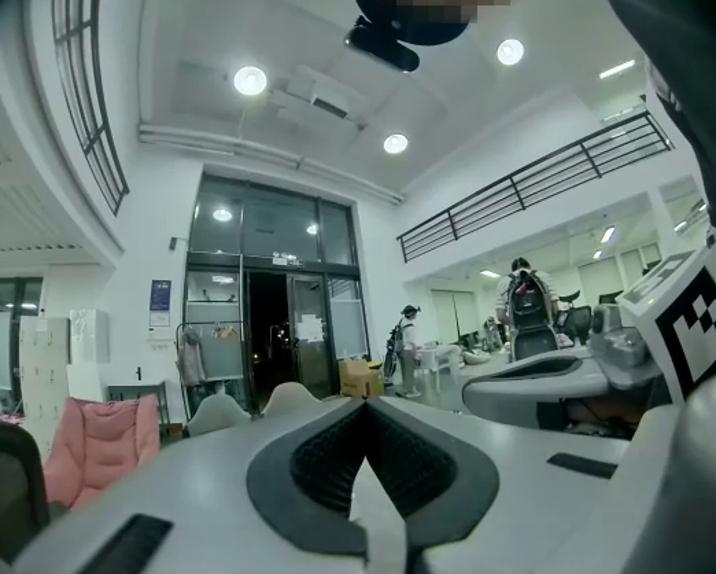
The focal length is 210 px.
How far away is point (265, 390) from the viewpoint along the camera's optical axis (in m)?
3.262

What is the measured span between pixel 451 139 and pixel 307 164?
3596 millimetres

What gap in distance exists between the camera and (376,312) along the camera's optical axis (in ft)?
15.514

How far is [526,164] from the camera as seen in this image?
3.099 metres

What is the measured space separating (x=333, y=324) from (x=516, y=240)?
407.4cm

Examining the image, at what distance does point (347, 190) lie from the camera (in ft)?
16.955

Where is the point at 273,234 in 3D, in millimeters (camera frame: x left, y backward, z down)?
(1746, -4091, -1107)

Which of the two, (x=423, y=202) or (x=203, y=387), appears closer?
(x=203, y=387)

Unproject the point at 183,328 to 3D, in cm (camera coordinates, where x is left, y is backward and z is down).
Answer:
(259.9, -251.5, 58.9)

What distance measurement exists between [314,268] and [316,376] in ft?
7.416

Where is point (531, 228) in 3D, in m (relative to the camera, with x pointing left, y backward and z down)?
(-3.186, -3.095, -1.121)

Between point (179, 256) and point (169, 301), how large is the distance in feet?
2.406

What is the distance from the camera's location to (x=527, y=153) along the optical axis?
3.059 meters

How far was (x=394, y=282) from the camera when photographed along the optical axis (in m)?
5.328

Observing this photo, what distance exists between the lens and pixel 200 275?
304.8 centimetres

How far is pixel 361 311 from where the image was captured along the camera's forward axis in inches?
194.86

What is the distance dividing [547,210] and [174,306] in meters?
6.345

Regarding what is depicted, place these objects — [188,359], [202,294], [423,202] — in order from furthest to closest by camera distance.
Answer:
1. [423,202]
2. [202,294]
3. [188,359]

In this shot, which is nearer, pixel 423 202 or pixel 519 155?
pixel 519 155

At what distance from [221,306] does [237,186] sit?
8.455 feet

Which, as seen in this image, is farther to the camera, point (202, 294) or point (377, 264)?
point (377, 264)

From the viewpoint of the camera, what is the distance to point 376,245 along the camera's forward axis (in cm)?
526.6

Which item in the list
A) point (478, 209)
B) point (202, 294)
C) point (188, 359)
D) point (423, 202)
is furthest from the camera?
point (423, 202)
